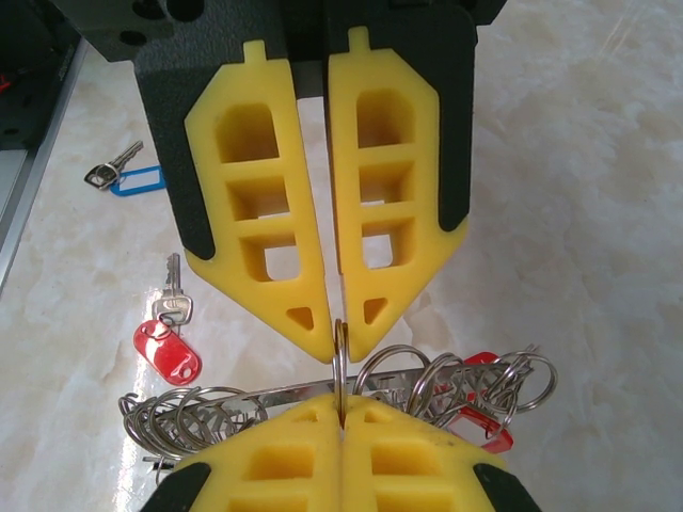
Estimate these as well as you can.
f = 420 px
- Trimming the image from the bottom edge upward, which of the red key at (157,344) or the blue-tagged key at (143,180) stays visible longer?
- the blue-tagged key
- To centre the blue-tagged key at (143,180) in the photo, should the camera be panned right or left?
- left
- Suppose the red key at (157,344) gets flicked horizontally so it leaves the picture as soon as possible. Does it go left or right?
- left
